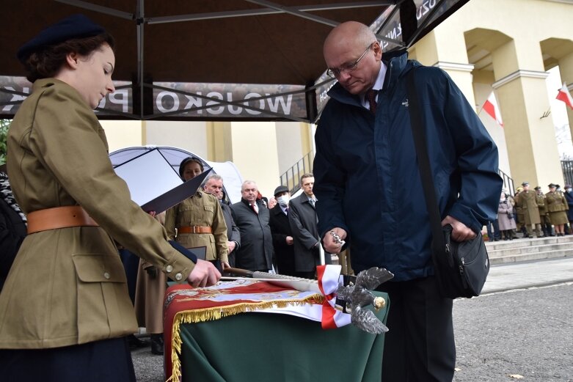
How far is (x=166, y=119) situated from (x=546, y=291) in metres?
5.58

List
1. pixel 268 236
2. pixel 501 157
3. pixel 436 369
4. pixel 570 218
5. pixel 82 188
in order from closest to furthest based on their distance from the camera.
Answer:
pixel 82 188
pixel 436 369
pixel 268 236
pixel 570 218
pixel 501 157

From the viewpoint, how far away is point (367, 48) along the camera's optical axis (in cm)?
207

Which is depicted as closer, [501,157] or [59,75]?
[59,75]

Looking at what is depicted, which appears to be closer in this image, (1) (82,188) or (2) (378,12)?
(1) (82,188)

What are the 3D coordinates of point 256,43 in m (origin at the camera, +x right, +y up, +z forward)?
(-0.28, 1.36, 4.41)

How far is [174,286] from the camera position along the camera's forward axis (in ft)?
8.16

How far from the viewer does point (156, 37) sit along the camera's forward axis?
167 inches

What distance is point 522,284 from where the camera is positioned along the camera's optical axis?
753cm

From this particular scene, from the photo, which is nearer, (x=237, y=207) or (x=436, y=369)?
(x=436, y=369)

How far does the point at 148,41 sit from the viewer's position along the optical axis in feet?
14.1

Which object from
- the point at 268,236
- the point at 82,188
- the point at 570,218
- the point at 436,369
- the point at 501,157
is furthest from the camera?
the point at 501,157

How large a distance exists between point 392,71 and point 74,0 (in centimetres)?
266

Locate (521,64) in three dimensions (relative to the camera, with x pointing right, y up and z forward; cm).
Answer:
(845, 454, 1717)

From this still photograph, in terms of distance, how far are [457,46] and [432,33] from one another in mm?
958

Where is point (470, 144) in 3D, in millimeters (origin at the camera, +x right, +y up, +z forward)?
(745, 187, 1931)

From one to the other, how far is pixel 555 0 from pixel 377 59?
19.9m

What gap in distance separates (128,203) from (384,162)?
1.11 meters

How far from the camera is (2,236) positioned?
2.81 meters

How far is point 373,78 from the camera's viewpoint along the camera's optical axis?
211 centimetres

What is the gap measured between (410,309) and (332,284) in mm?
606

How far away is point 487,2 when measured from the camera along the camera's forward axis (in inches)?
661

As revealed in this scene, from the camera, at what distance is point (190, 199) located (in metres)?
4.89
